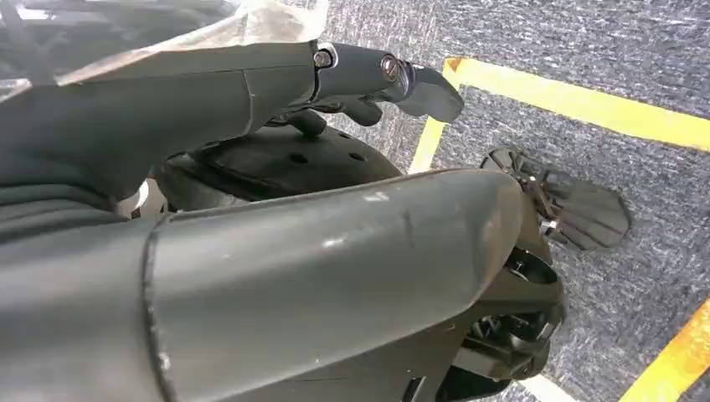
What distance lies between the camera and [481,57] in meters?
0.63

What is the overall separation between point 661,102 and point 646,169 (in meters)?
0.09

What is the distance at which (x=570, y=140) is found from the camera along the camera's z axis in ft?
1.80

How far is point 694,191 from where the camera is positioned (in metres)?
0.46

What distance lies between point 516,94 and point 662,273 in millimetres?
337

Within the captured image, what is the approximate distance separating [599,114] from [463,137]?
0.22m

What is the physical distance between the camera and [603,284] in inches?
20.98

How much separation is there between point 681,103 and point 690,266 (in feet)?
0.70

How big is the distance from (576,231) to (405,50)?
46.5 cm

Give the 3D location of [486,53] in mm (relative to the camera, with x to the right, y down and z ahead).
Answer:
(219, -262, 623)

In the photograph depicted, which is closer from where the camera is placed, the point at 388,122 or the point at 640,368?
the point at 640,368

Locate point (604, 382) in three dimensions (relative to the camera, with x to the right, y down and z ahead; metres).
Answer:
(0.373, 0.276, 0.544)

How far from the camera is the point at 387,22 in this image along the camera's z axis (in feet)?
2.47

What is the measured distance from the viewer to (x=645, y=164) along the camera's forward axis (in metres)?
0.49

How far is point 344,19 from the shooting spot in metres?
0.83

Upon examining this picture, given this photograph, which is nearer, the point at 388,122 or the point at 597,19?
the point at 597,19

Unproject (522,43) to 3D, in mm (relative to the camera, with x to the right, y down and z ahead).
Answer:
(264, -260, 582)

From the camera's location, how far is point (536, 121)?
0.58m

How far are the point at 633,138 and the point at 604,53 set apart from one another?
0.13 meters

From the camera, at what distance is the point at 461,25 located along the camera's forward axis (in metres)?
0.65
